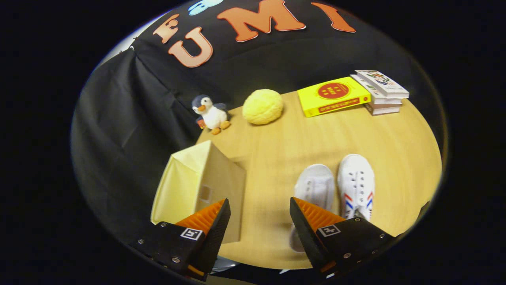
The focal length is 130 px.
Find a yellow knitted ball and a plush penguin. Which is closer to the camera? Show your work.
Yellow knitted ball: at (262, 107), depth ≈ 42.5 cm
Plush penguin: at (213, 113), depth ≈ 55.1 cm
Depths: 42.5 < 55.1
Closer: yellow knitted ball
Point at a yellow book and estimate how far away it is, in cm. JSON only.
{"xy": [336, 94], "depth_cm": 35.6}
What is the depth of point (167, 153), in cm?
79.3
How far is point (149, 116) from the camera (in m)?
0.66
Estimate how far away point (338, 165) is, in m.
0.28
